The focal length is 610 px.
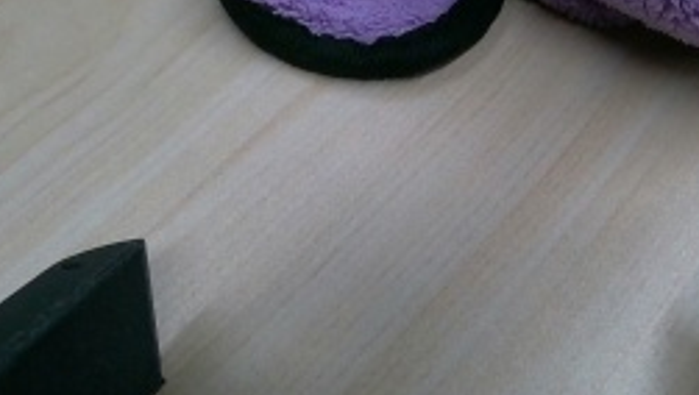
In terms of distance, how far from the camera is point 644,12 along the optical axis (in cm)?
11.1

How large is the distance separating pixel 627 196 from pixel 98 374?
9.2 cm

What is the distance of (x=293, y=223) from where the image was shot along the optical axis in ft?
0.366

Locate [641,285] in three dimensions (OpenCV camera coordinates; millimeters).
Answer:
(51, 15, 101)

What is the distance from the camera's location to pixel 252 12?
0.425 ft

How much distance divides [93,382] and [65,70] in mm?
85

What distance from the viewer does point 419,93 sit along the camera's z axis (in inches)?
4.90

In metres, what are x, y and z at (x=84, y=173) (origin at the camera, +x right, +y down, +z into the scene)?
(-0.050, -0.004, 0.120)

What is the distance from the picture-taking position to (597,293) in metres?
0.101

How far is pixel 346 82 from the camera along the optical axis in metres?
0.127

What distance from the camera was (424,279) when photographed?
104 millimetres

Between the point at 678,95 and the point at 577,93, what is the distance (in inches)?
0.81

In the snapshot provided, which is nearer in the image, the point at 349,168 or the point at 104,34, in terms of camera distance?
the point at 349,168

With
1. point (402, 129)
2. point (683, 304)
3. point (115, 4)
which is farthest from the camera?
point (115, 4)

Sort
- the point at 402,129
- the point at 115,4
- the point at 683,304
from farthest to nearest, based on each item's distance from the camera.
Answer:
1. the point at 115,4
2. the point at 402,129
3. the point at 683,304

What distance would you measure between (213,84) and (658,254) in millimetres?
93

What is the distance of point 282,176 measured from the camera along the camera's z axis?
117 millimetres

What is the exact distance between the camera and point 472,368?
0.096 meters

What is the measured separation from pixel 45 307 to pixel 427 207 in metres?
0.066

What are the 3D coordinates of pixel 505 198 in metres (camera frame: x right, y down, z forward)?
(0.029, 0.000, 0.111)

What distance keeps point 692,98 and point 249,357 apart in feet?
0.327

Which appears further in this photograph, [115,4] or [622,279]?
[115,4]
